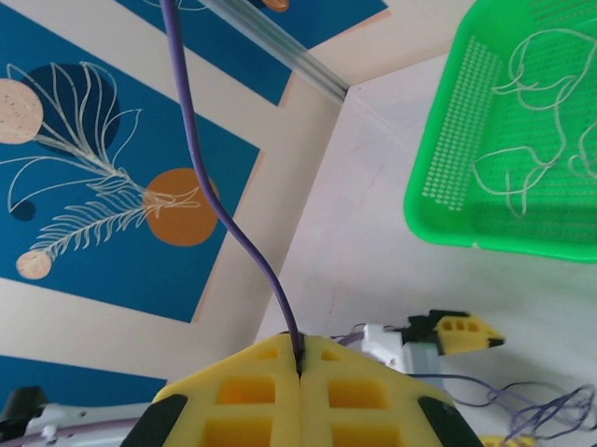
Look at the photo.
In the comparison between the spot at pixel column 464, row 81 and the spot at pixel column 574, row 279, the closer to the camera is the spot at pixel column 574, row 279.
Looking at the spot at pixel column 556, row 64 and the spot at pixel column 15, row 300, what sits nearer the lens is the spot at pixel column 556, row 64.
The spot at pixel column 130, row 426 lies at roughly 339mm from the camera.
Along the camera's viewing axis, the spot at pixel column 133, row 67 is 678mm out.
The spot at pixel column 574, row 279 and the spot at pixel column 464, row 81 are 287mm apart.
From where the picture was taken, the spot at pixel column 33, row 265 is about 621mm away.
